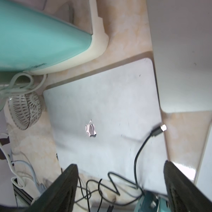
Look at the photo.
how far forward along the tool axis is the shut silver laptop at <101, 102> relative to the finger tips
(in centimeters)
About 14.6cm
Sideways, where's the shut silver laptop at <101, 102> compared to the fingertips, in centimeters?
4.0cm to the left
